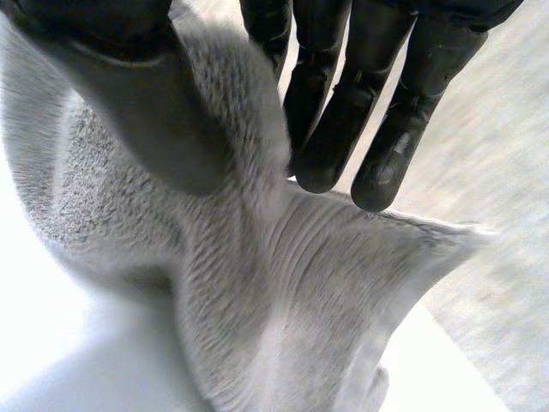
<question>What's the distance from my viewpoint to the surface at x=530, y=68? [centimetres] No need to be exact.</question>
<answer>53 centimetres.</answer>
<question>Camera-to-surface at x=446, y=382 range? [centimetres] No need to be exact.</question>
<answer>49 centimetres.</answer>
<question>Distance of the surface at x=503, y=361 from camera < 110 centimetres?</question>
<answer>Yes.</answer>
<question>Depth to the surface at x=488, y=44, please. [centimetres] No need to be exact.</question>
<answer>55 centimetres.</answer>
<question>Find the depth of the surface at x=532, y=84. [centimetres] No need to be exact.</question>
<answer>53 centimetres.</answer>
